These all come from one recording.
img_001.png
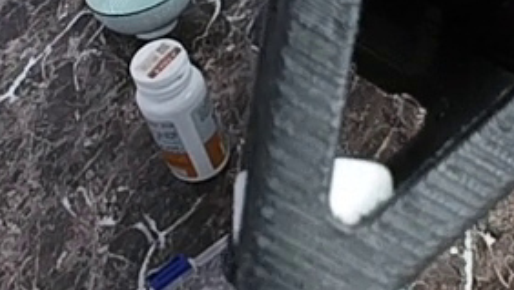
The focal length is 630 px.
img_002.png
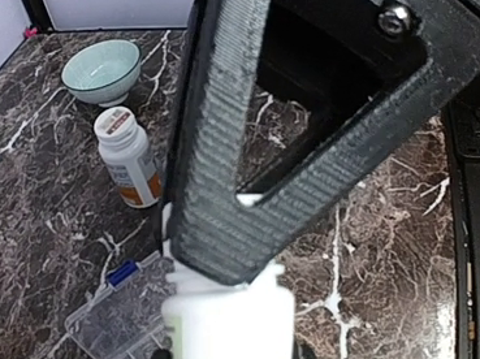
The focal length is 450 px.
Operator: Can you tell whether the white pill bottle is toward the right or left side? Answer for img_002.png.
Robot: Left
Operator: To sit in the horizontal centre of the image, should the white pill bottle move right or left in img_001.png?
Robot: Right
